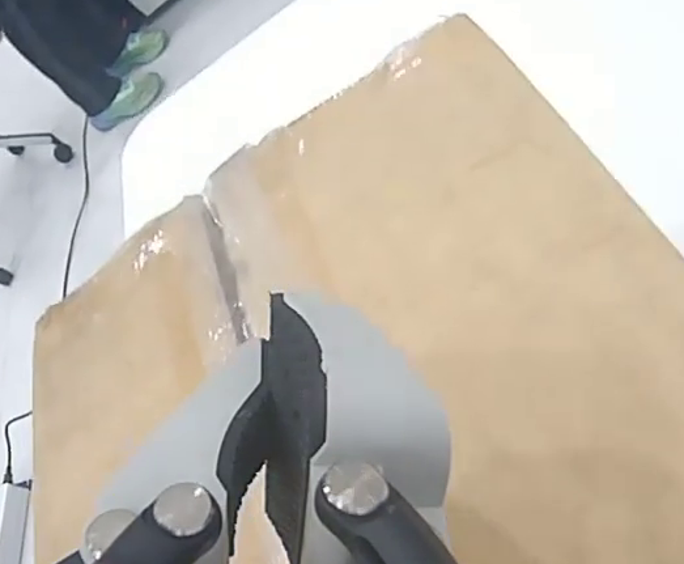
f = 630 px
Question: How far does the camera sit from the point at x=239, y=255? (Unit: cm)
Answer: Around 23.6 cm.

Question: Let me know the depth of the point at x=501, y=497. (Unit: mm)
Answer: Around 150 mm.

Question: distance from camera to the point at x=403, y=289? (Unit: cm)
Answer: Around 19.5 cm.

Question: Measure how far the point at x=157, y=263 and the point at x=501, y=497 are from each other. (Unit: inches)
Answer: Around 6.8 in.

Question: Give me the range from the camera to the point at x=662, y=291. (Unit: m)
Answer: Around 0.157 m.

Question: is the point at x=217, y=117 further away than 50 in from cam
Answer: No.

